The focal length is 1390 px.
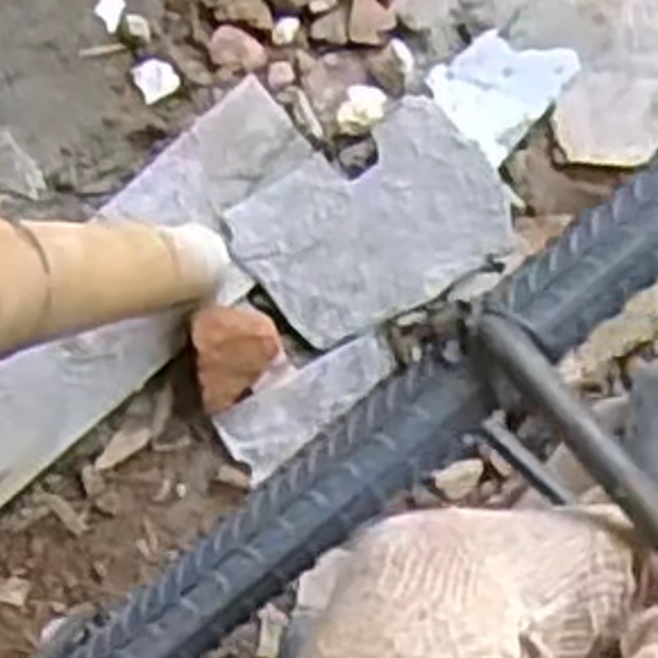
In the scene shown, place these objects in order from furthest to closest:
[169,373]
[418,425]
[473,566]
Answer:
[169,373], [418,425], [473,566]

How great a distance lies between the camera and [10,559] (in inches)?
54.33

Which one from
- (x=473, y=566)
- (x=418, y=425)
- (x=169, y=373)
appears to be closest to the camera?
(x=473, y=566)

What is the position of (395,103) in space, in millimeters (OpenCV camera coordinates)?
(60, -204, 1296)

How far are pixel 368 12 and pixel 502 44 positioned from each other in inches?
4.99

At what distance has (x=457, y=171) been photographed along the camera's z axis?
1.283m

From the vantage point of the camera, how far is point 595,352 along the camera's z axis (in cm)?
130.4

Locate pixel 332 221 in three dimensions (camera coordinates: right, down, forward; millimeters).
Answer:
(2, -100, 1316)

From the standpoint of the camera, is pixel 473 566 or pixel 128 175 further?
pixel 128 175

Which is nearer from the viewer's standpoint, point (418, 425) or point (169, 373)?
point (418, 425)

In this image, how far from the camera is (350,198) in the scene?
4.302ft

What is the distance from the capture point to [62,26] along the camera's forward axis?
1355 mm

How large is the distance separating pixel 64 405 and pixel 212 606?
1.096 meters

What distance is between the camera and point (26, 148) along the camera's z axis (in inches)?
53.56

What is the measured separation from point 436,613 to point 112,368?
112.7 cm

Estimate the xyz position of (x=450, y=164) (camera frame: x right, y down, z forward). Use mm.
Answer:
(109, -147, 1284)

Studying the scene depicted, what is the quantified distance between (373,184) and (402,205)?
0.034m

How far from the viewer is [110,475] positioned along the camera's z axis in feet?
4.522

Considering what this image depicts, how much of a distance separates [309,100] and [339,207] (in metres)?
0.102

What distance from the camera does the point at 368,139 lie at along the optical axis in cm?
130.0

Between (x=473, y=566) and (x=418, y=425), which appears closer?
(x=473, y=566)

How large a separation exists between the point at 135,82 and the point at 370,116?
0.232 meters

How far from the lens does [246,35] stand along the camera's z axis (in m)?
1.328
